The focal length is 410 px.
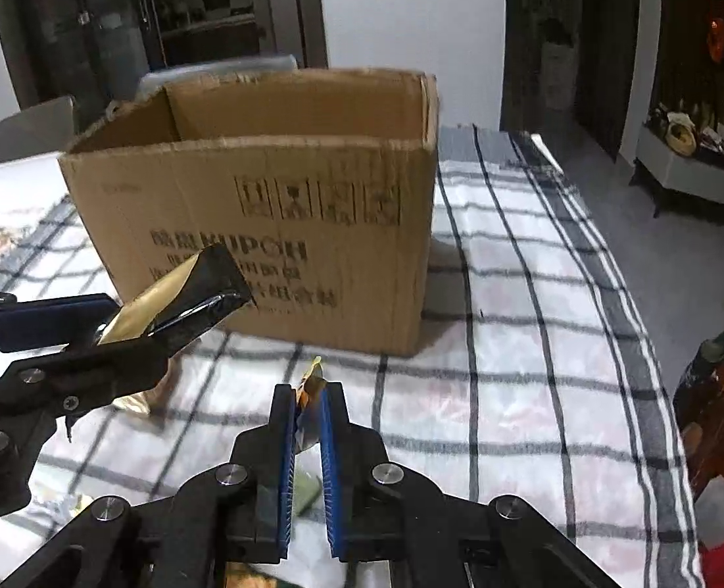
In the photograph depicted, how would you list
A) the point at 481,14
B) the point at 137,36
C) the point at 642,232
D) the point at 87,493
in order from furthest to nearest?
1. the point at 642,232
2. the point at 137,36
3. the point at 481,14
4. the point at 87,493

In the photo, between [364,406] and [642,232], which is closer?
[364,406]

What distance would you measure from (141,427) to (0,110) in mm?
2276

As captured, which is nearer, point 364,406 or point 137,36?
point 364,406

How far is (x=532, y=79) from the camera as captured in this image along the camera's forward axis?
9.085ft

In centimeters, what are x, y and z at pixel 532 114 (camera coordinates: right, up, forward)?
(141.0, 140.6, 281.7)

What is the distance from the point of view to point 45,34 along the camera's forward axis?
45.77 inches

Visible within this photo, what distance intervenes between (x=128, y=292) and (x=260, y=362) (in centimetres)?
12.0

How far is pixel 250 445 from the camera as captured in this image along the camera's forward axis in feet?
0.29

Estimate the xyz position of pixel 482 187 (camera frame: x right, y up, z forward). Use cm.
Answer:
(14.1, 12.1, 44.4)

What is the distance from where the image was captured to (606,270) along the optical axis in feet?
1.08

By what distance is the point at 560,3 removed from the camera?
7.778 feet

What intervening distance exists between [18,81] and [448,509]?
7.546 feet

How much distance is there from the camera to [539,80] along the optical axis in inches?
108.59

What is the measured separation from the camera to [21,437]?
63 mm

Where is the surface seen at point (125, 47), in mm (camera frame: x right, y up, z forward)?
(-964, 1054, 1264)

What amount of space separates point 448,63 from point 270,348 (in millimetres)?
1248

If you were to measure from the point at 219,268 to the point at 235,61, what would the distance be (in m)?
0.68

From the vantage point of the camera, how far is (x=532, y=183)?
454mm

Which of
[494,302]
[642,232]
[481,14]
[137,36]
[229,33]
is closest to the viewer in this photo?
[494,302]

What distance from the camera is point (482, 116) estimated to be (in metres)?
1.29

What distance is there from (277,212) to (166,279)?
0.08m

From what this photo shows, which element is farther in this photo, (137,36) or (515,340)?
(137,36)
